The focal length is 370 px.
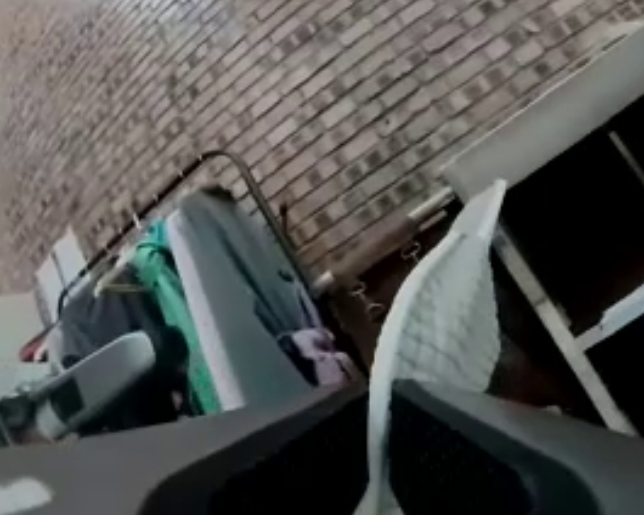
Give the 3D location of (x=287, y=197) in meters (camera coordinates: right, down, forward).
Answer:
(-0.107, -0.181, 1.126)

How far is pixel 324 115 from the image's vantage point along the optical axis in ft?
3.50

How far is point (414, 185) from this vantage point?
3.149ft

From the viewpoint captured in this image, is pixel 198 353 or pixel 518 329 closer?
pixel 518 329

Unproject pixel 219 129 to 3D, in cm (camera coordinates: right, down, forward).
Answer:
(-36.3, -43.2, 122.8)

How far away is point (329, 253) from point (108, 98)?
1276mm

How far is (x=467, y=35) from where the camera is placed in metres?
0.88

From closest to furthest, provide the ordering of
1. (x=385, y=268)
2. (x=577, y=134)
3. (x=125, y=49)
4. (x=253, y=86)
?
(x=577, y=134) → (x=385, y=268) → (x=253, y=86) → (x=125, y=49)

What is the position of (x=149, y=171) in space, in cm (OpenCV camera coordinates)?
(-67.5, -31.6, 137.1)

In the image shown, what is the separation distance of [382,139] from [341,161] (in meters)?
0.14

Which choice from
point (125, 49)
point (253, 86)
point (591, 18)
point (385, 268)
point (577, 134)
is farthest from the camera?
point (125, 49)

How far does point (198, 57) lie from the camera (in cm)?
126.9

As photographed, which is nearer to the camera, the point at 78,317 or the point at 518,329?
the point at 518,329

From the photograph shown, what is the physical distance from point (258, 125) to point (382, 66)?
17.50 inches

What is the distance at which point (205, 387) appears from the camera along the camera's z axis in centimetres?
75.3

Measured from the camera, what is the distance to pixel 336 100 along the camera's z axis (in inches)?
41.29

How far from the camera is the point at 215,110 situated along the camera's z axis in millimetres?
1235

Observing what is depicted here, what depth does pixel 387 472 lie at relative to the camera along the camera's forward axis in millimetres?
107

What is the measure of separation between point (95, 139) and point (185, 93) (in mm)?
561

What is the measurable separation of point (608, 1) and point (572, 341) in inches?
39.43

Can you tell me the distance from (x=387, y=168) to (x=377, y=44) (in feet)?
1.30

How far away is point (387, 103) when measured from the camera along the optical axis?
3.225ft
